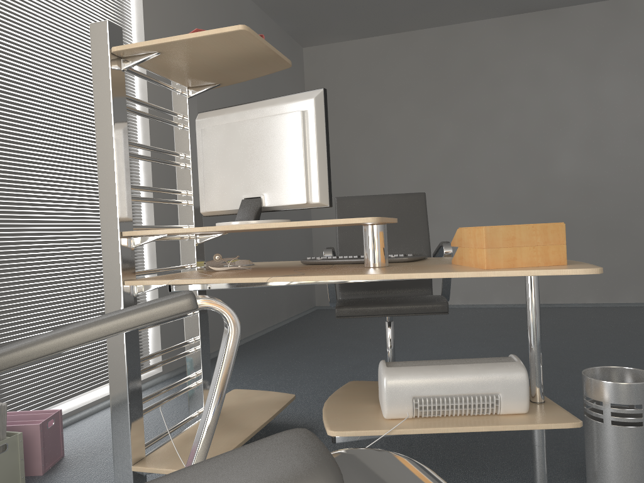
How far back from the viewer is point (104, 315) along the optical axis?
64 centimetres

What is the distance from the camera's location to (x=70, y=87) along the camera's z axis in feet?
9.49

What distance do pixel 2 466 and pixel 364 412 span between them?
127cm

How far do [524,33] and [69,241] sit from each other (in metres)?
4.87

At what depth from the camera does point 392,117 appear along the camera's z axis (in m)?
6.09

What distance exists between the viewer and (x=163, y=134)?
11.7ft

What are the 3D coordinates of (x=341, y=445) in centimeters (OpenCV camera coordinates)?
(8, 82, 223)

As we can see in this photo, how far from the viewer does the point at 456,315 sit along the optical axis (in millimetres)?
5412

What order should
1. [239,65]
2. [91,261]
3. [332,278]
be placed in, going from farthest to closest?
1. [91,261]
2. [239,65]
3. [332,278]

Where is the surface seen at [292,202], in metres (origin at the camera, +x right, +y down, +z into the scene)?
(-0.09, -0.12, 1.77)

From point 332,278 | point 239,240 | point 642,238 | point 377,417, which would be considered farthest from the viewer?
point 642,238

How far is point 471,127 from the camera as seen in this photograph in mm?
5848

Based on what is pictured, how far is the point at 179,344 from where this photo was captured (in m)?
2.14

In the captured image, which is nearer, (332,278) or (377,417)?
(332,278)

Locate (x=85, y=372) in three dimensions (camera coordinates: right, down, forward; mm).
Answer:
(-1232, 684, 2911)

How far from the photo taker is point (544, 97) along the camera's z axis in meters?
5.64

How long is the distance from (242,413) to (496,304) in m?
4.14

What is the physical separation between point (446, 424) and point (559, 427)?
1.03ft

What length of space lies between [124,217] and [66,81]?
1.47 m

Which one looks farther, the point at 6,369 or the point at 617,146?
the point at 617,146

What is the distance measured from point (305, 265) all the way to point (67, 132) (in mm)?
1562

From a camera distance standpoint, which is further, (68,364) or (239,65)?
(68,364)

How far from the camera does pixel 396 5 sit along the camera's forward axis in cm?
532
